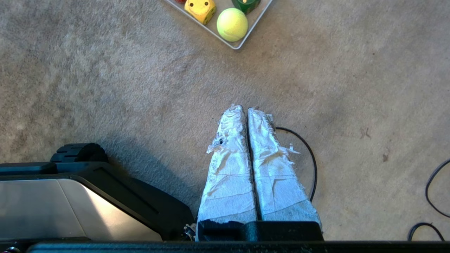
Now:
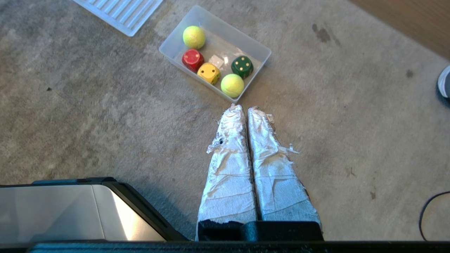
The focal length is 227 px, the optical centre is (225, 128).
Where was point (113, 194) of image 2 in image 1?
[86, 190]
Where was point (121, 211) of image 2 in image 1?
[99, 205]
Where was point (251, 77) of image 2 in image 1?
[258, 13]
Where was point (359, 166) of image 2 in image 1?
[377, 127]
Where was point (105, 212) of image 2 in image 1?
[80, 209]
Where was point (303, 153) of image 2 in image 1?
[315, 111]
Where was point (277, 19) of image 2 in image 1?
out of view
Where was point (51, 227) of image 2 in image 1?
[20, 225]
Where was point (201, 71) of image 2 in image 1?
[190, 3]
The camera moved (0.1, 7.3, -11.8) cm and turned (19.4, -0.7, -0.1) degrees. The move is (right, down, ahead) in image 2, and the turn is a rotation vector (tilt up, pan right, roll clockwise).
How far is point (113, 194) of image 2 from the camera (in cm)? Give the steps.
Same point in image 1: (86, 190)
Lens distortion: small
Without the rotation = (86, 190) rotated by (-19.4, 0.7, 0.1) degrees = (66, 284)
Shift in y = 284 - 194 = 90 px
Pixels from centre = 284 - 128 = 156 px
Depth = (focal length * move down - pixels from centre * move ahead) / shift = (227 * 7.3 - 156 * (-11.8)) / 90 = (1657.1 - (-1840.8)) / 90 = 3497.9 / 90 = 38.9 cm
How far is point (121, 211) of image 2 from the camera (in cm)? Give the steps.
Same point in image 1: (99, 205)
Lens distortion: small
Without the rotation = (99, 205) rotated by (-19.4, 0.7, 0.1) degrees = (77, 305)
Shift in y = 305 - 211 = 94 px
Pixels from centre = 305 - 128 = 177 px
Depth = (focal length * move down - pixels from centre * move ahead) / shift = (227 * 7.3 - 177 * (-11.8)) / 94 = (1657.1 - (-2088.6)) / 94 = 3745.7 / 94 = 39.8 cm
